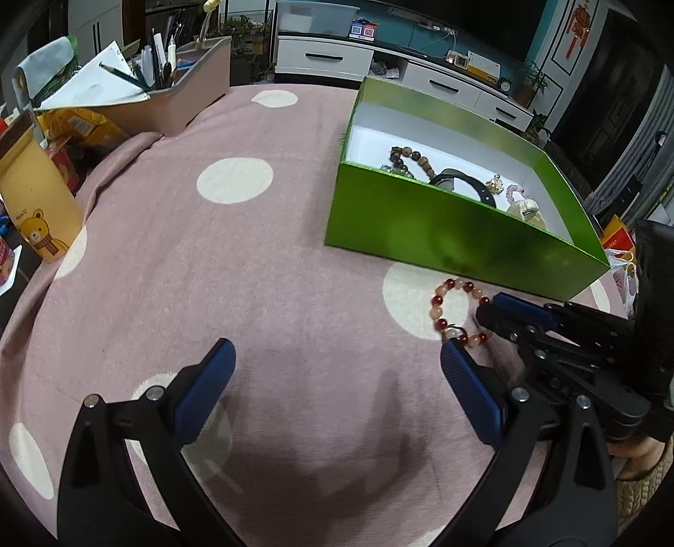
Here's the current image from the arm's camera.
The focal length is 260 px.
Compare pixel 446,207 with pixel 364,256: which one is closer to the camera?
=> pixel 446,207
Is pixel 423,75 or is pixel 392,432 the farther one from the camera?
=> pixel 423,75
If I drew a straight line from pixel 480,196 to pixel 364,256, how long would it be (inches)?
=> about 4.1 in
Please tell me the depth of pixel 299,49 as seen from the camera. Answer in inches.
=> about 45.9 in
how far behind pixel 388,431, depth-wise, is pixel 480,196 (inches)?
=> about 1.8 in
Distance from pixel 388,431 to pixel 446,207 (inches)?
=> about 5.4 in
